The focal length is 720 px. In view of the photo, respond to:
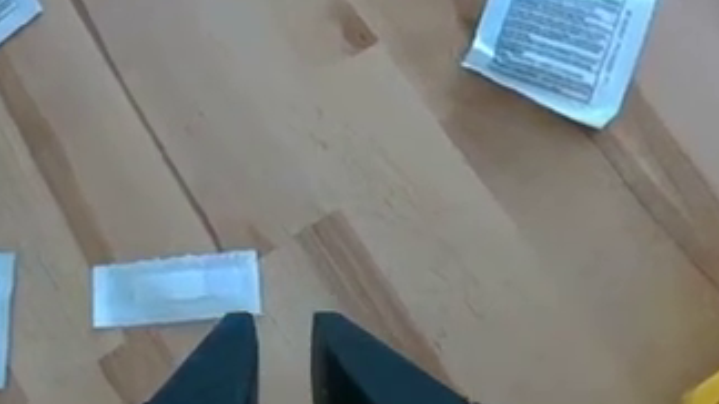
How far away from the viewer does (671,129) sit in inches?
9.91

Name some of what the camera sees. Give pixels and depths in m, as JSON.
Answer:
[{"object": "narrow plain white strip", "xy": [174, 287], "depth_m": 0.247}]

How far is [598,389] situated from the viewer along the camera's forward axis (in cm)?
23.5

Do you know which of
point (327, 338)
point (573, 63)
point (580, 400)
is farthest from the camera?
point (573, 63)

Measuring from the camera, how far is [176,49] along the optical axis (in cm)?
26.6

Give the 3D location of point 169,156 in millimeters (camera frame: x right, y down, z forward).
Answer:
(-69, -17, 257)

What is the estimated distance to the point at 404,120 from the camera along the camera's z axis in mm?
256

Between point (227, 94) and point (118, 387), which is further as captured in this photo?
point (227, 94)

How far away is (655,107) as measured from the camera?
254mm

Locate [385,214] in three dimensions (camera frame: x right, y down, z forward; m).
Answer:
(0.008, 0.004, 0.249)

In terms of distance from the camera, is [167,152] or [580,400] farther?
[167,152]

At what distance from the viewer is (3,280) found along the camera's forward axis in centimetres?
24.9

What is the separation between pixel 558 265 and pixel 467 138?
0.165ft

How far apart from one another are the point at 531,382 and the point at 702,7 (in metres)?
0.135

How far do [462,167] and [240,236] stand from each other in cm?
7.8

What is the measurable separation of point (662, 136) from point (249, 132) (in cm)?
13.5

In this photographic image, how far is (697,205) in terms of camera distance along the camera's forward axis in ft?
0.808

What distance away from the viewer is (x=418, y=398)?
0.079 m
